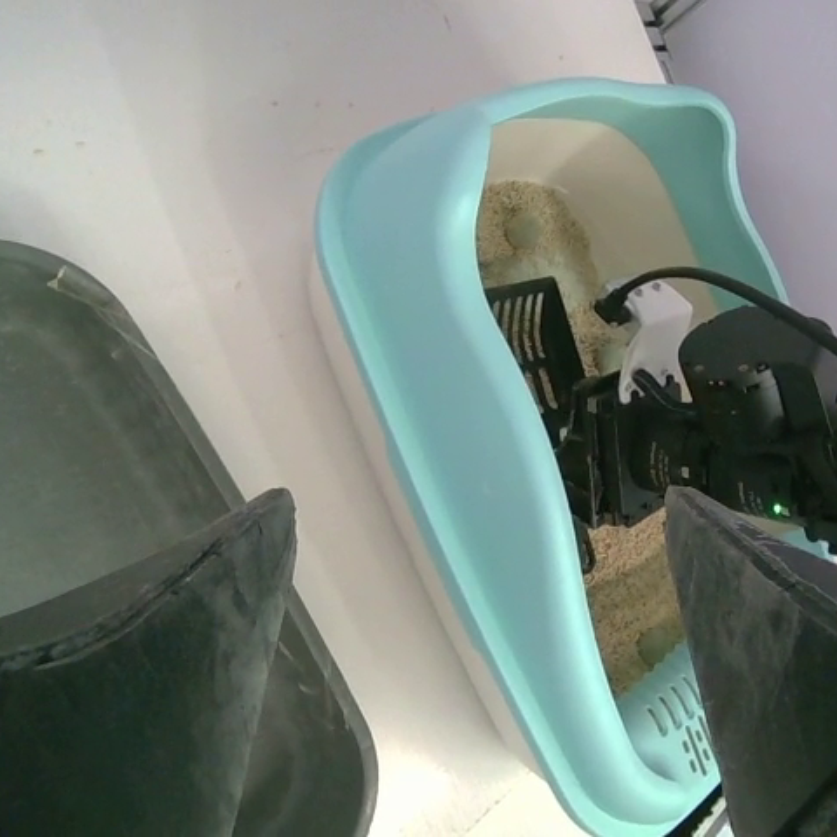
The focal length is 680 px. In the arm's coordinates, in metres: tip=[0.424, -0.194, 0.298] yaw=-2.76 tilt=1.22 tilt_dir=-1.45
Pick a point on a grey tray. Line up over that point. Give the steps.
Grey tray: at (70, 462)
Going straight down, the gripper lands at: (195, 564)
Offset right in the image ≈ -0.066 m
Offset up in the image ≈ 0.049 m
Image right, in the arm's axes = (cos(yaw), sin(yaw)) = (cos(-2.76), sin(-2.76)) = (-0.928, -0.372)
Image up, in the arm's axes = (-sin(yaw), cos(yaw)) = (0.372, -0.928)
Move = offset right * image right + offset up * image up = -0.066 * (-0.928, -0.372) + 0.049 * (0.372, -0.928) = (0.079, -0.021) m
New position = tip + move = (0.424, -0.194) + (0.079, -0.021) = (0.503, -0.215) m
Distance to move = sqrt(0.079^2 + (-0.021)^2) = 0.082 m
Lined up to begin with (within 0.02 m)? 0.082 >= 0.02, so no
